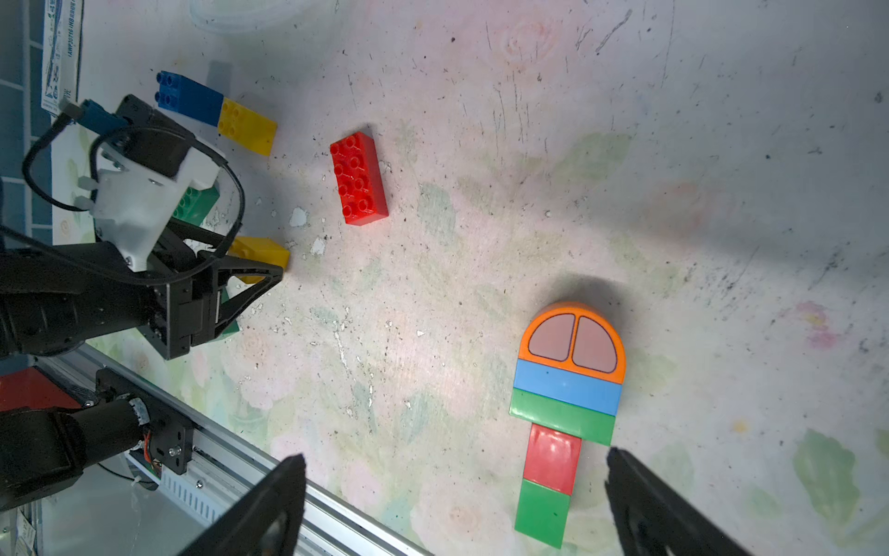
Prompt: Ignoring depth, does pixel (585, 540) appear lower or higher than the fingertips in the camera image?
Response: lower

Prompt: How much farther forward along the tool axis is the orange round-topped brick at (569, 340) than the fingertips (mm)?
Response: roughly 100 mm

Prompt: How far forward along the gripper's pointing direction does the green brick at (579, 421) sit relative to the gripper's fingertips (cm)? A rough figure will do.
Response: roughly 8 cm

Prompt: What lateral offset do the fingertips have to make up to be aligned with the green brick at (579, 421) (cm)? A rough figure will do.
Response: right: 8 cm

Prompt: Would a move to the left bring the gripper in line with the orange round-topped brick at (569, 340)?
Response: nope

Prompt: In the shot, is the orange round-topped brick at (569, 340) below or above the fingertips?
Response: above

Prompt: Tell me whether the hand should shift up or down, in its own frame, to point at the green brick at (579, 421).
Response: down

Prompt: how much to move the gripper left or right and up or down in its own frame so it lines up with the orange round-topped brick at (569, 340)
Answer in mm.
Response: right: 75 mm, down: 28 mm

